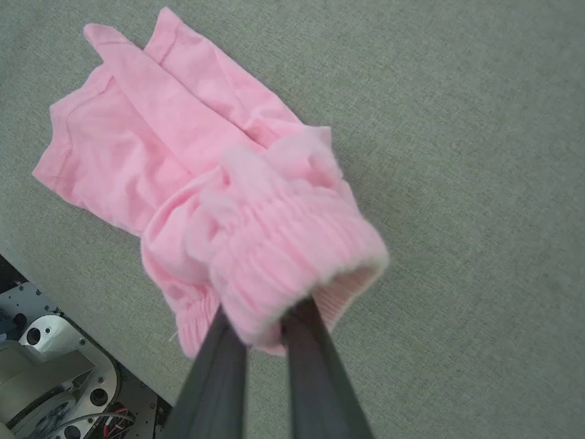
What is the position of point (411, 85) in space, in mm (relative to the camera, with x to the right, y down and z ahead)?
(90, -102, 234)

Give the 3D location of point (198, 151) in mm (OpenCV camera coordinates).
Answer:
(-66, -48, 208)

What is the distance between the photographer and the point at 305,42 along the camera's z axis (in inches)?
9.29

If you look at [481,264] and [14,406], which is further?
[14,406]

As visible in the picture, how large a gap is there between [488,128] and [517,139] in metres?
0.02

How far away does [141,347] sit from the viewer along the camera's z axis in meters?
0.24

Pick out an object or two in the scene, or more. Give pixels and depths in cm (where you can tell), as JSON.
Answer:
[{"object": "gathered waistband", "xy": [287, 256]}, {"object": "shorts", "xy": [172, 140], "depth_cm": 20.9}]

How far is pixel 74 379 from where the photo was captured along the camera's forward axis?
0.39 metres

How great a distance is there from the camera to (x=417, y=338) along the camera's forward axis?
0.721ft

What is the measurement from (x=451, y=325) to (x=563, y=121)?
180 mm

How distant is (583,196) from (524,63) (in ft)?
0.37

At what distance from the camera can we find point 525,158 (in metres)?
0.23

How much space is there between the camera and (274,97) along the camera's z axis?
22.1 cm

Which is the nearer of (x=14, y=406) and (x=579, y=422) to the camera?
(x=579, y=422)

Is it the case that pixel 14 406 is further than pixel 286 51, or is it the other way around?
pixel 14 406

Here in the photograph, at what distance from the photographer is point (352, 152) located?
226mm

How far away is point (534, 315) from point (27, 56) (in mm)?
456

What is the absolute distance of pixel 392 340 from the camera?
8.67 inches
